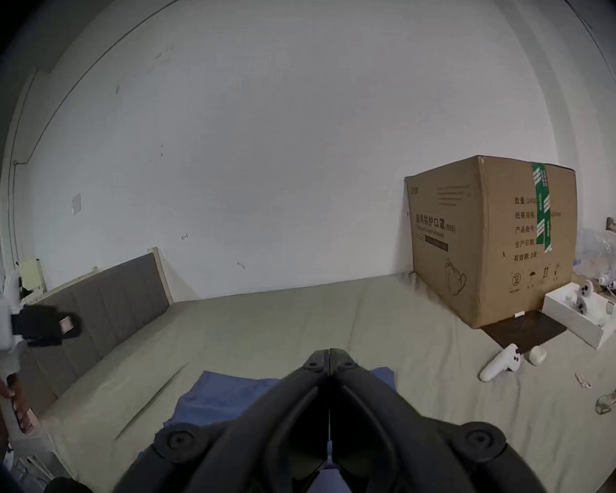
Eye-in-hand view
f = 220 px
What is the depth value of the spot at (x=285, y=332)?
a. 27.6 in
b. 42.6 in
a.
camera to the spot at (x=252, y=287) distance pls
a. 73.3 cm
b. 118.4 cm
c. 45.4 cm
b.
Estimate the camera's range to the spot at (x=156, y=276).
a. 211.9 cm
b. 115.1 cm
b.
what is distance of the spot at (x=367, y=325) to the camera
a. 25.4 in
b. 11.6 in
a.
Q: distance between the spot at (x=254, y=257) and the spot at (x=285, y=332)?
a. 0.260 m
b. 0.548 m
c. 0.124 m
b.
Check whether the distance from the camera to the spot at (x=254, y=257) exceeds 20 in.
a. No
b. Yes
b.
